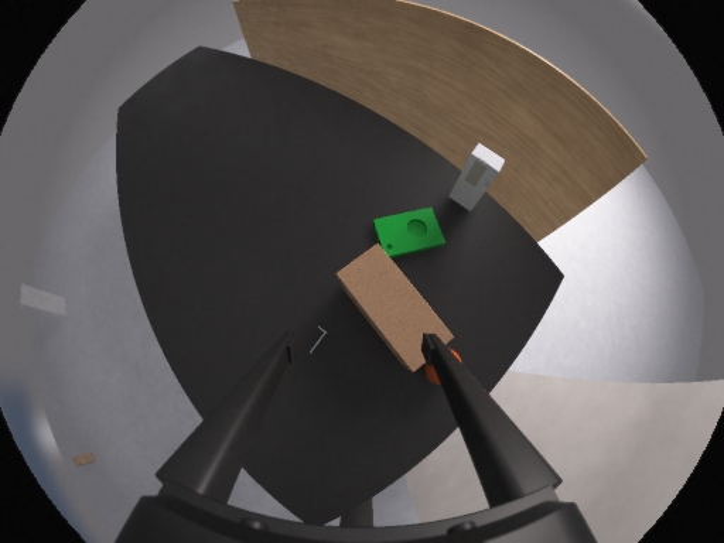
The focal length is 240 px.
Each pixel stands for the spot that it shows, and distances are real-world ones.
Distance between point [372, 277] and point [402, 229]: 100 mm
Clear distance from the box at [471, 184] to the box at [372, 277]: 151 mm
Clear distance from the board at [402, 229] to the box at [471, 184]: 41 mm
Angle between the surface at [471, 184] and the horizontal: 90 deg
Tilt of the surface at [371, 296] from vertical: 90 deg
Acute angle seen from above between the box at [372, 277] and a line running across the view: 53 deg
